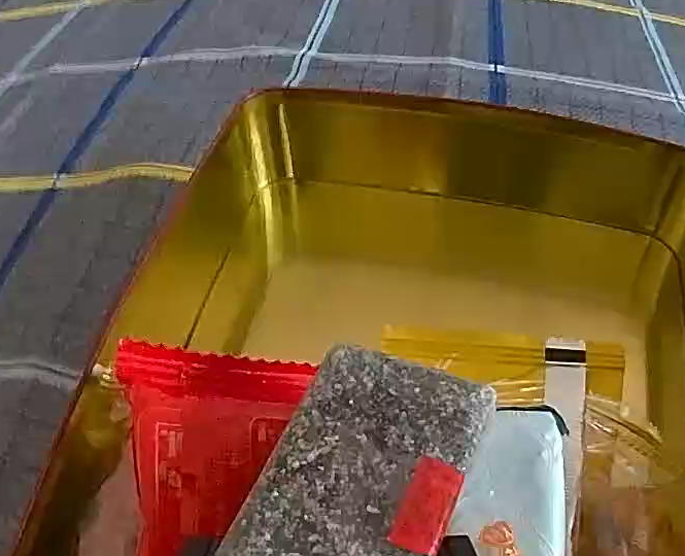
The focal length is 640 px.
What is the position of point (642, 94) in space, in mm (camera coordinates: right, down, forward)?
(162, -106, 311)

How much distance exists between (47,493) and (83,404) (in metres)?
0.025

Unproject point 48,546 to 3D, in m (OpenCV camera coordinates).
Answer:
(-0.073, 0.064, 0.134)

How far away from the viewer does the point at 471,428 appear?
0.364 feet

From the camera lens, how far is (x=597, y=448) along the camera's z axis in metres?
0.154

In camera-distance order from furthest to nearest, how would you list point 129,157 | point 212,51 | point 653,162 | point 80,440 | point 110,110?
1. point 212,51
2. point 110,110
3. point 129,157
4. point 653,162
5. point 80,440

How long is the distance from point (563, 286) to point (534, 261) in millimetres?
16

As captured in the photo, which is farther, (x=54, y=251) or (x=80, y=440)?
(x=54, y=251)

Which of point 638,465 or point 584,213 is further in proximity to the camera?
point 584,213

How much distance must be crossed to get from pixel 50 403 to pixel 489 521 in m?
0.156

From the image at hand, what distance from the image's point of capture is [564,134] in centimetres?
21.4

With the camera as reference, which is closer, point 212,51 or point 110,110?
point 110,110

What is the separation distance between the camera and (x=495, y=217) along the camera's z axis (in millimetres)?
248

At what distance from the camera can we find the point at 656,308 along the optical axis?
21.9 cm

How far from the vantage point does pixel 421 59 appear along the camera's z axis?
13.11 inches

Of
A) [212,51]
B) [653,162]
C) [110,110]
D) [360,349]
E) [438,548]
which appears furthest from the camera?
[212,51]

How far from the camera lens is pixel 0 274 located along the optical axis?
0.253 m

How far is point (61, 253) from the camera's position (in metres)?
0.256

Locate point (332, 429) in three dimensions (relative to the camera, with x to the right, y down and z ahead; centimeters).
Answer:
(-0.2, 2.7, 11.1)

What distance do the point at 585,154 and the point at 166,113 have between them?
208mm

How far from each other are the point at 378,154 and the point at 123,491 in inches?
6.22

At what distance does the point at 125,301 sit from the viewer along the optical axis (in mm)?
170

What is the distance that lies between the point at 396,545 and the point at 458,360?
0.092m
